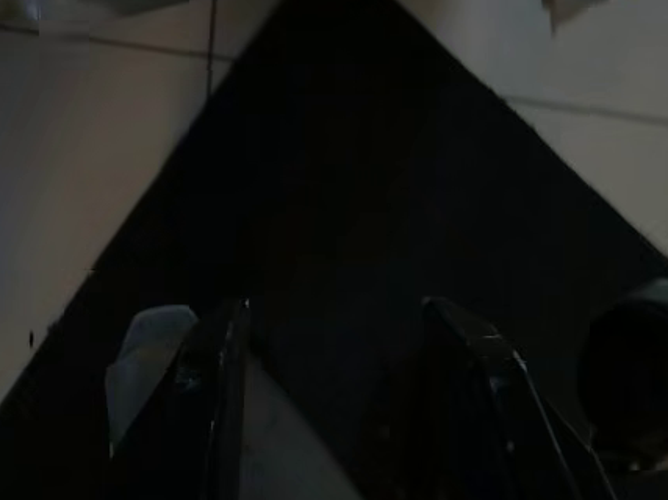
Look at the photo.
So how far away from us is the surface at (44,296) in this picture in m?
0.506 m.
The surface at (618,130) — depth in m?
Around 0.730 m.
How far back from the lens is the surface at (645,247) in m?
0.764 m.
